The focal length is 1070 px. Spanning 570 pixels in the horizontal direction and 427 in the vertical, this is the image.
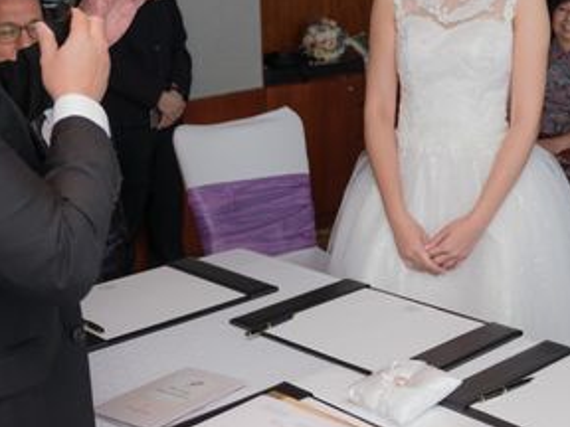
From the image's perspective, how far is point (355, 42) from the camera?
19.5 feet

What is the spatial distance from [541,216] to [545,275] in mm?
153

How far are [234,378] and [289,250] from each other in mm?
1531

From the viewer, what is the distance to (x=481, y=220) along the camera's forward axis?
2.60m

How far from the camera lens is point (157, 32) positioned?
450cm

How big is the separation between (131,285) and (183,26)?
8.27ft

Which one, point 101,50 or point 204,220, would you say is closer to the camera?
point 101,50

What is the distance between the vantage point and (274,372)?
1.86 metres

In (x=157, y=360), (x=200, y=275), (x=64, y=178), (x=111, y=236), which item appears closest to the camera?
(x=64, y=178)

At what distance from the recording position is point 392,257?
2.74 m

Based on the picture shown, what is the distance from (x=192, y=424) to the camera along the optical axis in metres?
1.64

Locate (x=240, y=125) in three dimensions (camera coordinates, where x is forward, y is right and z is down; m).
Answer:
(3.23, -0.13, -0.27)

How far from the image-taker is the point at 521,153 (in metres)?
2.61

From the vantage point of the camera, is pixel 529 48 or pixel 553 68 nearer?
pixel 529 48

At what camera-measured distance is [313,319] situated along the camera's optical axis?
210cm

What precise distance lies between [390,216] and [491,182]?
266 mm

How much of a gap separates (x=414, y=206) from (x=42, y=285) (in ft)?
5.59

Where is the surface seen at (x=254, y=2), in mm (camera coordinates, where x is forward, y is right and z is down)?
(5325, -154, -1056)

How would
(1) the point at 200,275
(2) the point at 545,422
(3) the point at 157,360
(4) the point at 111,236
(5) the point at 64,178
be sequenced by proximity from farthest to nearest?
(4) the point at 111,236 → (1) the point at 200,275 → (3) the point at 157,360 → (2) the point at 545,422 → (5) the point at 64,178

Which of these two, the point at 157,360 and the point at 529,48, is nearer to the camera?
the point at 157,360

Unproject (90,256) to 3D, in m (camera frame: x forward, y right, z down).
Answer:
(1.23, -0.22, 0.05)

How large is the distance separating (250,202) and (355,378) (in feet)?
4.88

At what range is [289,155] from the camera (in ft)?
10.8
